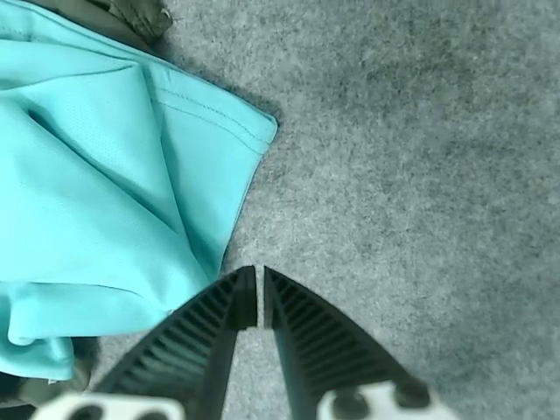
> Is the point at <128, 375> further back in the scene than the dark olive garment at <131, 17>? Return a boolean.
False
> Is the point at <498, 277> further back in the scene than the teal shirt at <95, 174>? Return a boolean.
True
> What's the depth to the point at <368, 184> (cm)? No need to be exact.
17
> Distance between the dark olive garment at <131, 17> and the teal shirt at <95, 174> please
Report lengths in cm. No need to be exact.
6
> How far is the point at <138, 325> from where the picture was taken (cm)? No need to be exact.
17
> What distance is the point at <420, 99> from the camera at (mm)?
163
